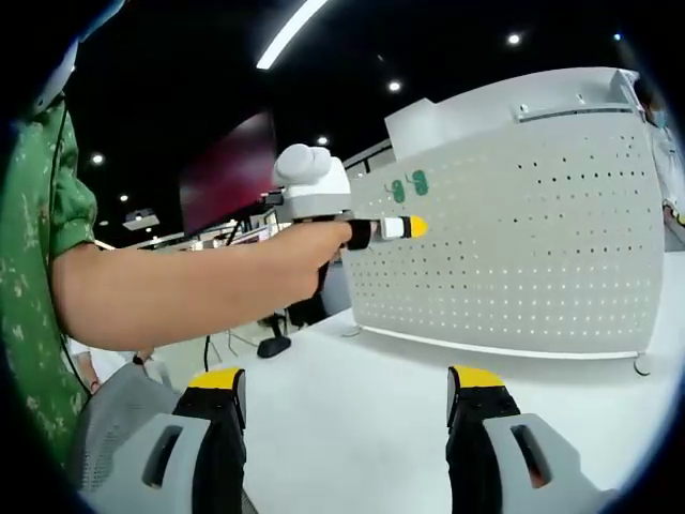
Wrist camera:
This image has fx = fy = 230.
From the lens, the spot at [503, 215] is about twenty-seven centimetres away.
As for the spot at [369, 368] and the spot at [335, 398], the farther away is the spot at [369, 368].
The image puts the spot at [426, 394] at a depth of twenty-nine centimetres.
The image puts the spot at [448, 331] at a depth of forty centimetres.
The image puts the spot at [384, 406] at a depth of twenty-nine centimetres.
